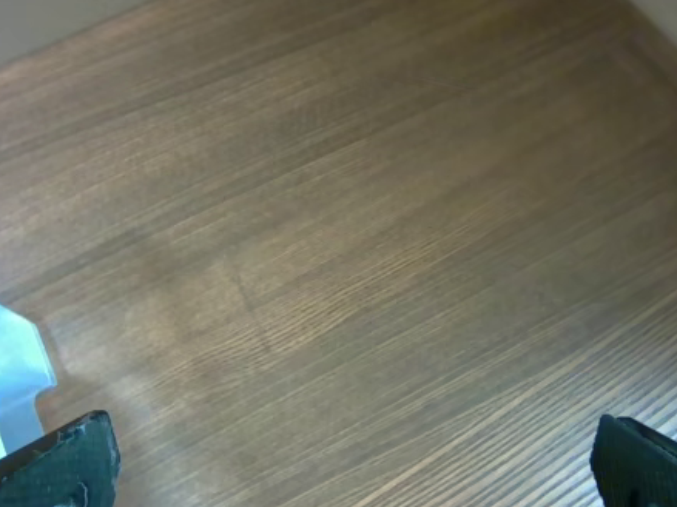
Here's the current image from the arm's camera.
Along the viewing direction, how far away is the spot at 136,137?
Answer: Estimated at 0.464 m.
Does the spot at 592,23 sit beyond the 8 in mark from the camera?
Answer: Yes.
